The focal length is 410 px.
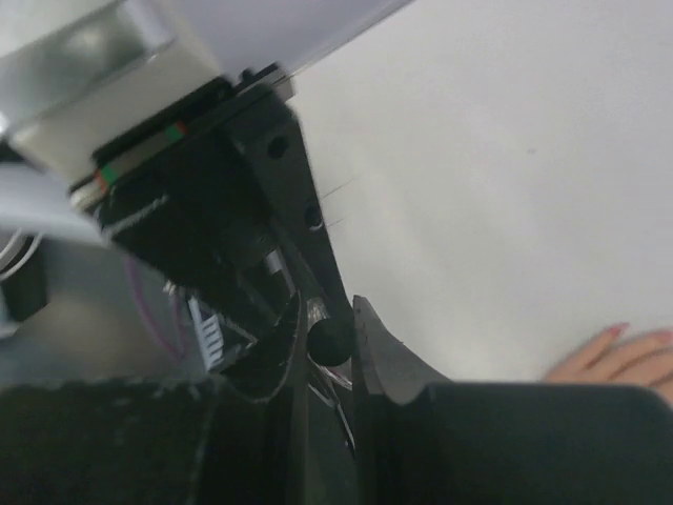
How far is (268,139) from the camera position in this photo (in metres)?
0.128

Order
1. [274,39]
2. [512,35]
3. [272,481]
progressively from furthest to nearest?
[274,39], [512,35], [272,481]

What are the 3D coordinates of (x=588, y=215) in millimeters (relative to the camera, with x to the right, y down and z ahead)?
(246, -42, 398)

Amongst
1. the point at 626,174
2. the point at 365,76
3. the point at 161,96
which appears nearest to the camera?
the point at 161,96

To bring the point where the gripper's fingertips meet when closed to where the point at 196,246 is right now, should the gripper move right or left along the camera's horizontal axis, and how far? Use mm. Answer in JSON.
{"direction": "left", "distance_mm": 45}

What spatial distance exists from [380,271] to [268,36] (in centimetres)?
39.8

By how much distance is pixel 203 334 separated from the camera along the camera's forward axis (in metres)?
0.498

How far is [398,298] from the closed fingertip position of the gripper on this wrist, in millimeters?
294

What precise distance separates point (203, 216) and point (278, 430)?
98 millimetres

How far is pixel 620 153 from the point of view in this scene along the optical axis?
406mm

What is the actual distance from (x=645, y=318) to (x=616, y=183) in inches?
5.23

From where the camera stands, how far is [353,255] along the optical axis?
468 millimetres

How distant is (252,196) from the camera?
155 millimetres

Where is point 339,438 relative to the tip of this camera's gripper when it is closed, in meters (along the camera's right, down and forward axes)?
(0.003, 0.162, 0.257)

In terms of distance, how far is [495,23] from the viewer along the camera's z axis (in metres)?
0.505

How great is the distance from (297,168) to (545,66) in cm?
45.0

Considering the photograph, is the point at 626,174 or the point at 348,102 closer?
the point at 626,174

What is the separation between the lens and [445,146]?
1.555ft

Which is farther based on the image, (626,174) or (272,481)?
(626,174)

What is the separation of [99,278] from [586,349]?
1.989 ft

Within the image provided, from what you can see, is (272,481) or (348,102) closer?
(272,481)

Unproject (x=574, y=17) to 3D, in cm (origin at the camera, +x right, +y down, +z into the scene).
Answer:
(27.5, -27.9, 47.1)

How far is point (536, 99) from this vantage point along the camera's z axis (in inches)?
17.90

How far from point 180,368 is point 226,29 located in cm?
46.2

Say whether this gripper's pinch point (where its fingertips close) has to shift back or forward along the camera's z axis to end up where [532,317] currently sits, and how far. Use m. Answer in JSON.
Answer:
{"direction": "forward", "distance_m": 0.236}

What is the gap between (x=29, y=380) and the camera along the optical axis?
22.33 inches

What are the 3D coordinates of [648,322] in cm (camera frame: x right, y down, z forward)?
(27.1, 5.6, 35.4)
